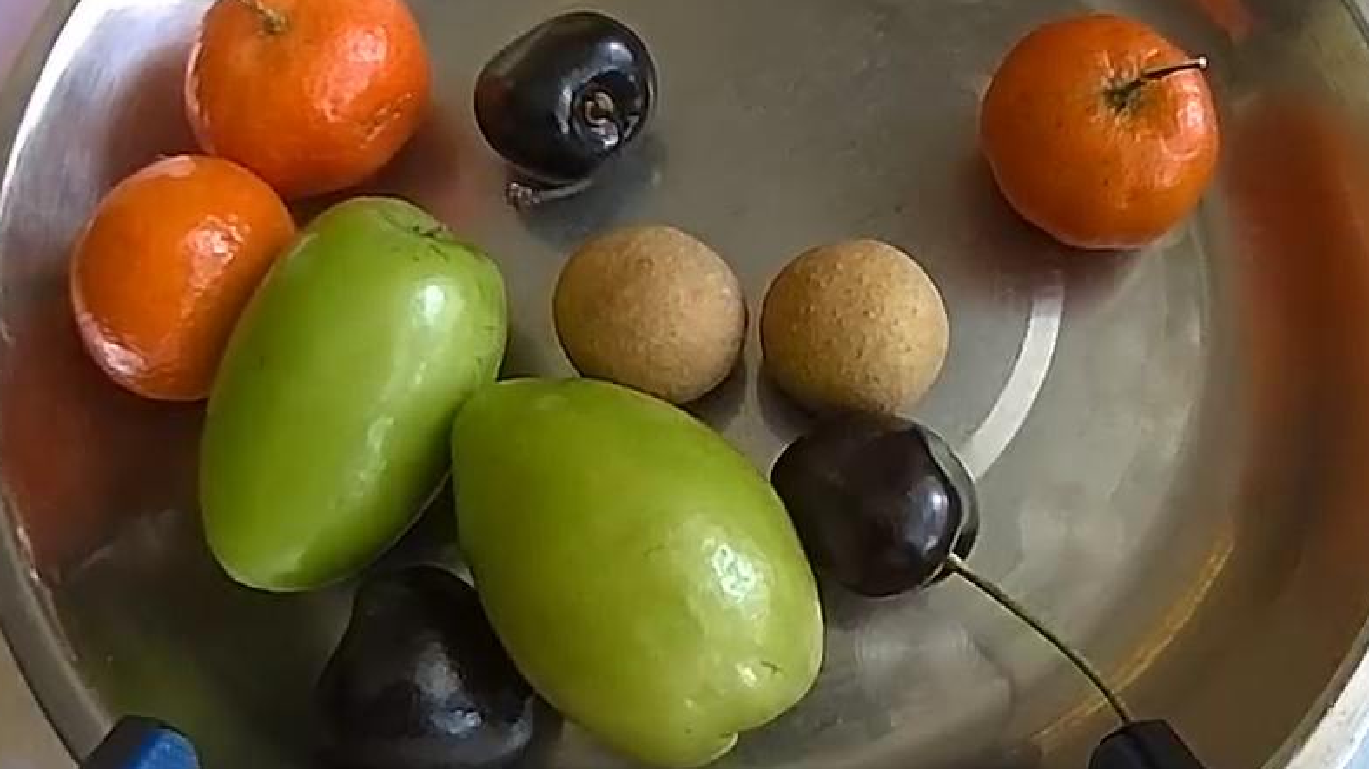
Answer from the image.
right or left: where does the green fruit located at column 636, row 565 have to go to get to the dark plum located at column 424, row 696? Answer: left
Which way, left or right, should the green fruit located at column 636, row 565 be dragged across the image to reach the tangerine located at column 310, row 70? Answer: left
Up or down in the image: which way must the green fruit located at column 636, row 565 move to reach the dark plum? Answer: down
